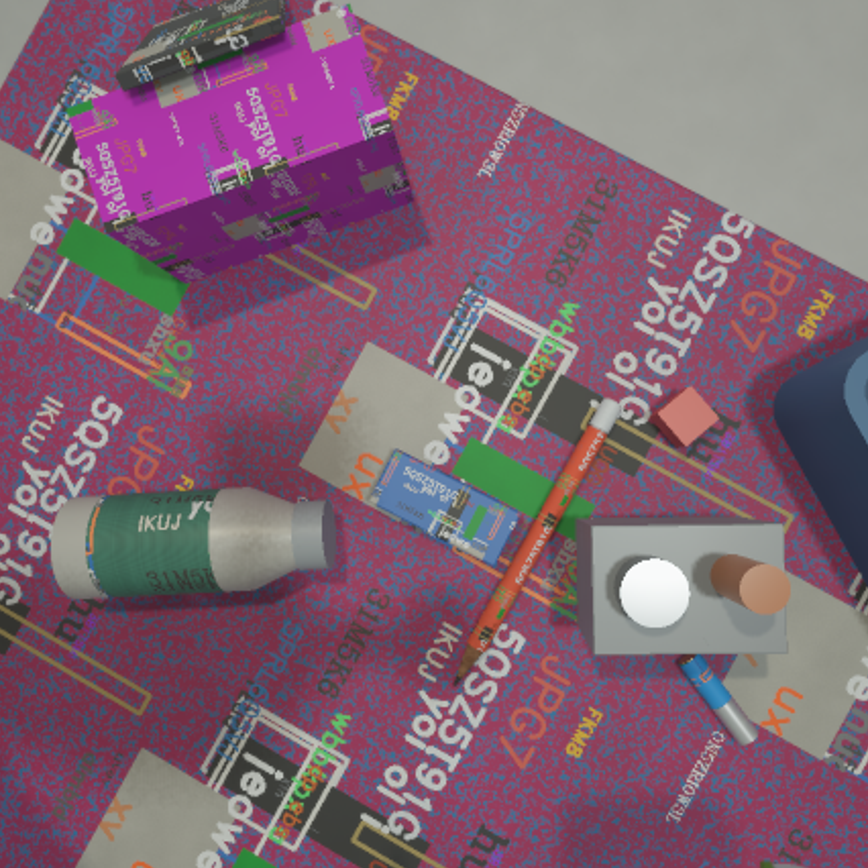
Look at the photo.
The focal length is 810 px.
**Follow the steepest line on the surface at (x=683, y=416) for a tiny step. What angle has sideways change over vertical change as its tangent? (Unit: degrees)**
90

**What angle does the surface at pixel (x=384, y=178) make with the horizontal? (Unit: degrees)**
90

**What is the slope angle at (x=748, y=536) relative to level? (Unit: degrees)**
1

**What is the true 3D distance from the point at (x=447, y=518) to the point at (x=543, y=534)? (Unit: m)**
0.04

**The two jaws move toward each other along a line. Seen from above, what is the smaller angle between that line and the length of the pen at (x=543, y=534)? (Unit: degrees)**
61

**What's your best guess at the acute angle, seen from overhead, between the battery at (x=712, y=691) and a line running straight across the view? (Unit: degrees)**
53

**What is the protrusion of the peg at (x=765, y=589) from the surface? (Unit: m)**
0.04

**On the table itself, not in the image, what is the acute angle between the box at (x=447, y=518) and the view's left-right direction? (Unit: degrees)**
27

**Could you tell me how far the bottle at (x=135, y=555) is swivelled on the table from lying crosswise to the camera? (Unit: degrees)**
3

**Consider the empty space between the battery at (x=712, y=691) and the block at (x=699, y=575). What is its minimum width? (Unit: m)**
0.01

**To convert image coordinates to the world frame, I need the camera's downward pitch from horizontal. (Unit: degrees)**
85

